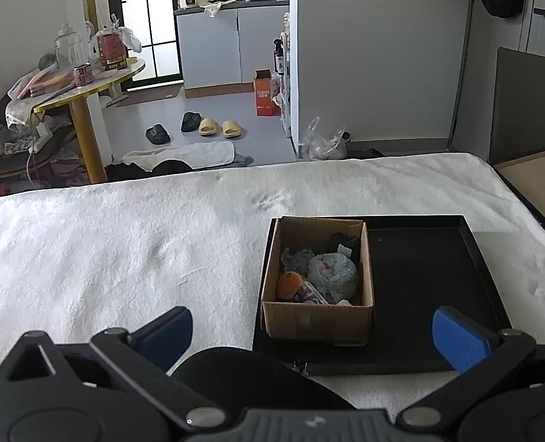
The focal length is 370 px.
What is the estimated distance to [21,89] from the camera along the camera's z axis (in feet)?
3.054

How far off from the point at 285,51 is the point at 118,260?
4.669 feet

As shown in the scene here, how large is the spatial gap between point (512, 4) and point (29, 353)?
1.567 metres

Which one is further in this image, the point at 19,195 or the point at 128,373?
the point at 19,195

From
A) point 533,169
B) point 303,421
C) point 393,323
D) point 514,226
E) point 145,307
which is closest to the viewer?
point 303,421

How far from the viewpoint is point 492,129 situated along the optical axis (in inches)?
34.39

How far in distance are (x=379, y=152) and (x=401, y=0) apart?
74.6 centimetres

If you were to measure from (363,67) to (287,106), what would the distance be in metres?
0.476

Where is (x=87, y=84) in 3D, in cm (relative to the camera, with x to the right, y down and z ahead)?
(-55.8, -39.9, 93.9)

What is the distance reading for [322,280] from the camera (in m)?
0.500

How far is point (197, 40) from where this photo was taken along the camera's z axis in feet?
7.765

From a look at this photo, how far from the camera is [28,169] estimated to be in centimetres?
117.1

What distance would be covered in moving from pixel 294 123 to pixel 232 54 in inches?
41.27

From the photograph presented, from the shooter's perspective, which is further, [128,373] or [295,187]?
[295,187]

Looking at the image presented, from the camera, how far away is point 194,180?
0.864m

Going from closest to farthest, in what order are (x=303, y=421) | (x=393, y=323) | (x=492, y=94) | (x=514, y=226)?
(x=303, y=421), (x=393, y=323), (x=514, y=226), (x=492, y=94)

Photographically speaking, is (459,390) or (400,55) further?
(400,55)

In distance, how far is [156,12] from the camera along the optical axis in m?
2.561

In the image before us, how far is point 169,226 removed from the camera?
0.730 meters

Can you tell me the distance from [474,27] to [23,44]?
6.791 feet

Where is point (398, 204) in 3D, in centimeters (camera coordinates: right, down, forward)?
(26.2, -3.5, 74.0)

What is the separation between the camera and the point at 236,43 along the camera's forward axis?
2395mm

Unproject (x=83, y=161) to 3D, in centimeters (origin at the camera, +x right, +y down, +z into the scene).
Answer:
(-74.2, -22.7, 128.9)
